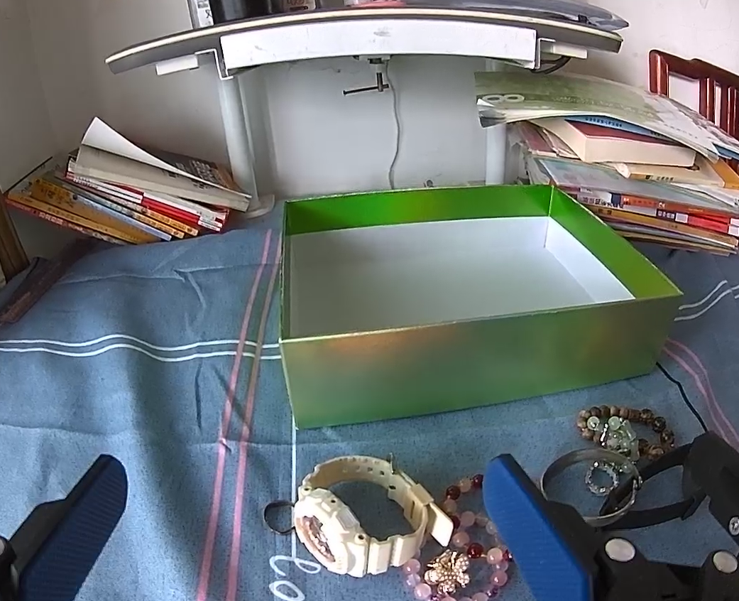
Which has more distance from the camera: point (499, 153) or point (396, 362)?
Point (499, 153).
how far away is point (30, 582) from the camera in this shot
4.7 cm.
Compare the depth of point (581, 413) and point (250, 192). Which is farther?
Point (250, 192).
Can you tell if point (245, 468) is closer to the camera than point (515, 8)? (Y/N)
Y.
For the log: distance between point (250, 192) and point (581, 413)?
47.8 cm.
